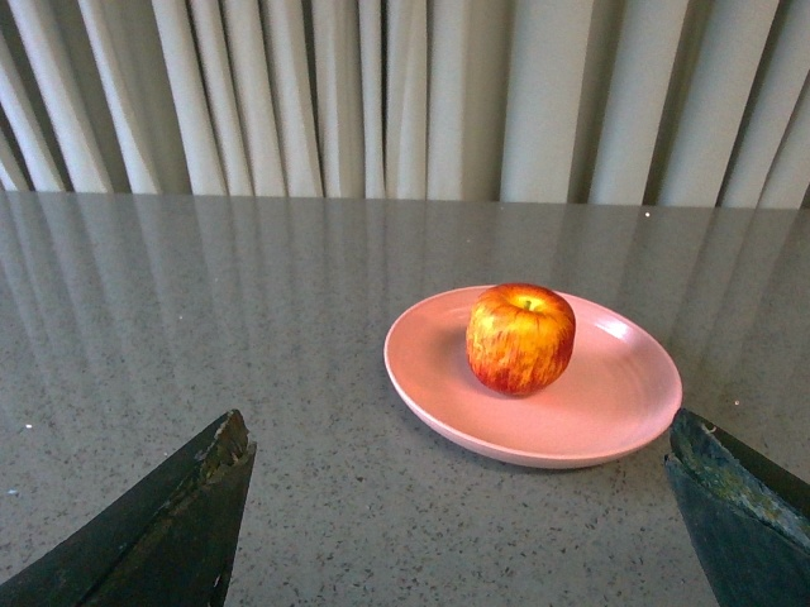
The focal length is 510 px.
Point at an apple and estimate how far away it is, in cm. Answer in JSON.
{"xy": [522, 338], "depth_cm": 30.4}
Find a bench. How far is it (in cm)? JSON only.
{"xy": [190, 316], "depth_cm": 43.6}
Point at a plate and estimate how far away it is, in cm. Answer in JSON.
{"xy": [608, 405], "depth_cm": 33.0}
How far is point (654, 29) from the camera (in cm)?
60.5
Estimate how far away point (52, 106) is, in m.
0.68
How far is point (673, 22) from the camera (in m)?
0.60
